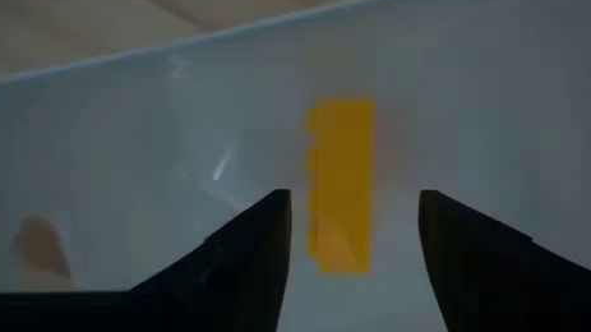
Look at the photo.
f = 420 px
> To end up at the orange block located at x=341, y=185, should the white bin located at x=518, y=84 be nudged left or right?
Left.
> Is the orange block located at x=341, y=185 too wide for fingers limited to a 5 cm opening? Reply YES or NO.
NO.
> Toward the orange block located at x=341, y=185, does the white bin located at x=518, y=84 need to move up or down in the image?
Down.
